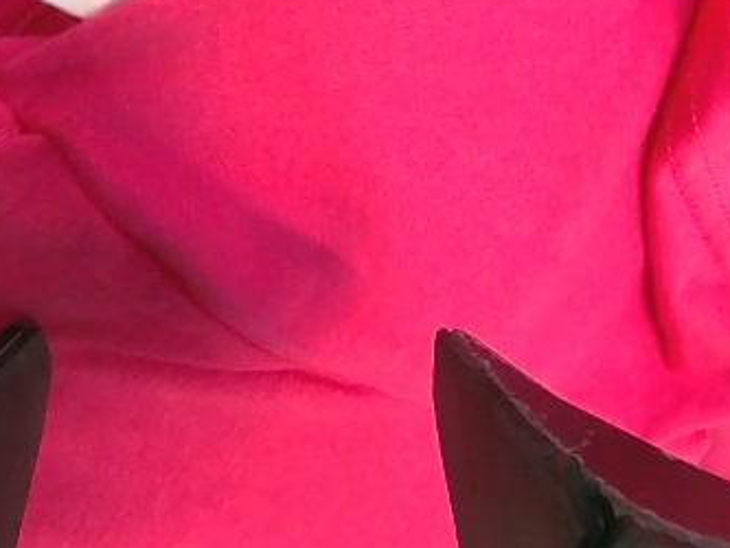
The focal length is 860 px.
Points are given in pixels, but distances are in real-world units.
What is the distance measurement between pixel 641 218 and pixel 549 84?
57 mm

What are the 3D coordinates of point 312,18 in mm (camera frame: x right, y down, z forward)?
(-9, -41, 135)

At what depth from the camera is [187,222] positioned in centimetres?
13.7

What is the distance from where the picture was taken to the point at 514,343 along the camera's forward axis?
19.8 centimetres

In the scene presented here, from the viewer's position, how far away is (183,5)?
0.396ft

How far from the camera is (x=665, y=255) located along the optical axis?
0.214m

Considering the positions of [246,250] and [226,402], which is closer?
[246,250]

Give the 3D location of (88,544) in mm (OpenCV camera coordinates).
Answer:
(-54, 53, 166)

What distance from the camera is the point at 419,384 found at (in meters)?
0.186

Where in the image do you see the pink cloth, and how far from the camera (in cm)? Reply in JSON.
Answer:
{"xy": [446, 47], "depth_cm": 15.0}

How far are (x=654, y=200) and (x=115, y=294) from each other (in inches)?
5.05

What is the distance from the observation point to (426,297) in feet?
0.570

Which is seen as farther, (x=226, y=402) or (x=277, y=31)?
(x=226, y=402)

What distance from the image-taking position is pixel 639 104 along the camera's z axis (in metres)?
0.191

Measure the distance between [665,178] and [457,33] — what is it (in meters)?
0.077

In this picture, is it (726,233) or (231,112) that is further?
(726,233)

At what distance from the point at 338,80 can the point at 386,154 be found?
18 mm

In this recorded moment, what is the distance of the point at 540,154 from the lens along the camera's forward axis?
17.3 cm
